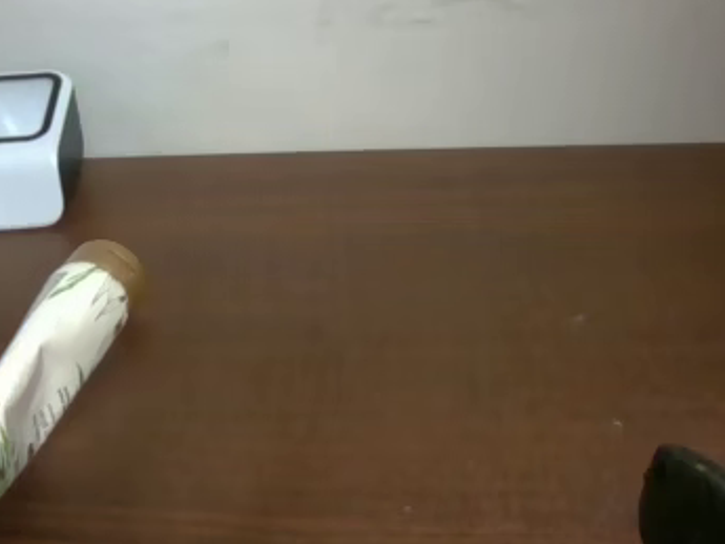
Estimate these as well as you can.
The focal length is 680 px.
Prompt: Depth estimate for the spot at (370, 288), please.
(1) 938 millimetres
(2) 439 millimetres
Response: 2

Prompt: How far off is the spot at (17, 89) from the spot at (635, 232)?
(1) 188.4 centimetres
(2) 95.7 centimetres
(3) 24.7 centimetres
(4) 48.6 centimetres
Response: 4

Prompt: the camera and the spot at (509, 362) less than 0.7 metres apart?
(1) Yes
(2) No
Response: 1

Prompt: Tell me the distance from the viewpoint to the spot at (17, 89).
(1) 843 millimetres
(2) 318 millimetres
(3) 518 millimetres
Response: 3

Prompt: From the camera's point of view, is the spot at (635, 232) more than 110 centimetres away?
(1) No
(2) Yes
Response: 1

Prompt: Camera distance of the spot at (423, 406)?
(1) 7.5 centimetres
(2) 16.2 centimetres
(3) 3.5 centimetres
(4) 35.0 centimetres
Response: 4

